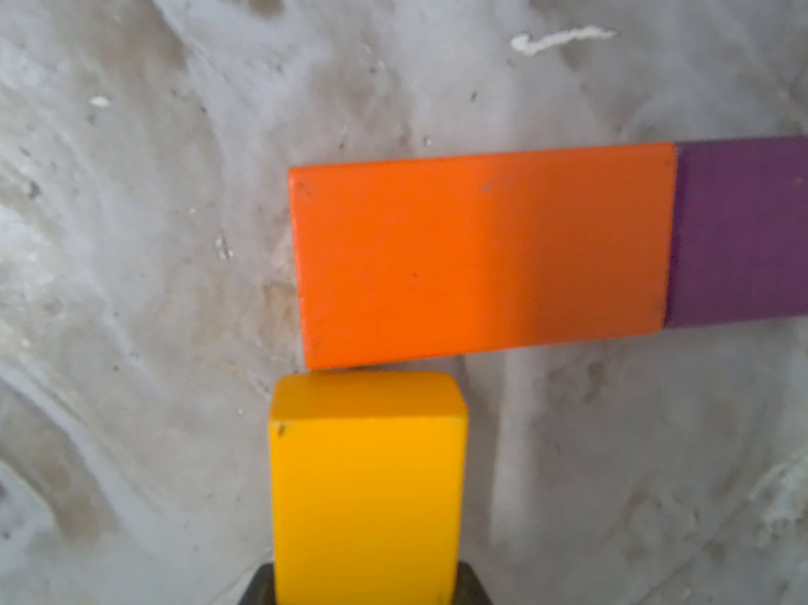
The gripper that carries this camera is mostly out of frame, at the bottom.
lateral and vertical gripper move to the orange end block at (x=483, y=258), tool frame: right 0.7 inches, then up 2.4 inches
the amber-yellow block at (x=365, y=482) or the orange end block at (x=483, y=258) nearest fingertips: the amber-yellow block
